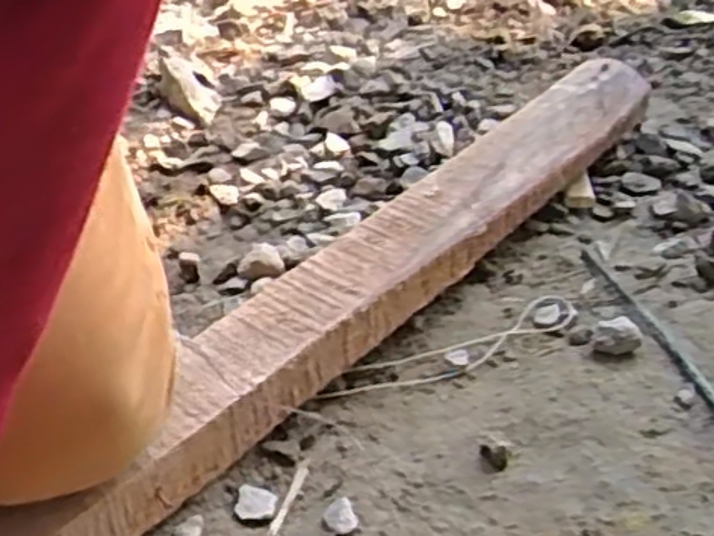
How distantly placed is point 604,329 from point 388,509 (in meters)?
0.185

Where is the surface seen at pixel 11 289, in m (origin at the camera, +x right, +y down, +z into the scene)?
(-0.102, 0.006, 0.271)

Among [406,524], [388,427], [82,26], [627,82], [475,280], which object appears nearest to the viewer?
[82,26]

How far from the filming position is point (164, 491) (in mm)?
445

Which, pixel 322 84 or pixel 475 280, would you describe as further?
pixel 322 84

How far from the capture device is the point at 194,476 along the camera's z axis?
1.510 feet

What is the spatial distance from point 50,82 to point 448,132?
1.844ft

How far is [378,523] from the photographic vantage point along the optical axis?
18.20 inches

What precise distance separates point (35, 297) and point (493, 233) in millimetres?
394

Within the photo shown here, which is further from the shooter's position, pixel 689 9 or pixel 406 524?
pixel 689 9

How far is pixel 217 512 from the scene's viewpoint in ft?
1.514

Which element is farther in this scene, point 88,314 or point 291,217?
point 291,217

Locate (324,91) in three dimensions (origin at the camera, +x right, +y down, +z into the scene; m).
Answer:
(-0.029, -0.157, 0.823)

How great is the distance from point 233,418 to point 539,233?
0.298m

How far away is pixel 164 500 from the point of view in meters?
0.444

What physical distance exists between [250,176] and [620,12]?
0.489 meters

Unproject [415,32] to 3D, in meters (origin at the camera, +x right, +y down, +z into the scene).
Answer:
(0.057, -0.230, 0.908)

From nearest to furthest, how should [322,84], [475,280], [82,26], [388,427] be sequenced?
[82,26] → [388,427] → [475,280] → [322,84]

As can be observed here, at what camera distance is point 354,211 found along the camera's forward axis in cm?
70.0

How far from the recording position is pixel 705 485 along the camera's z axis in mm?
484

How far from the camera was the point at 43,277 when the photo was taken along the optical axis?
0.908ft

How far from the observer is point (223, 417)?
1.538ft

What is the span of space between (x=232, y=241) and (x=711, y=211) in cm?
35.6
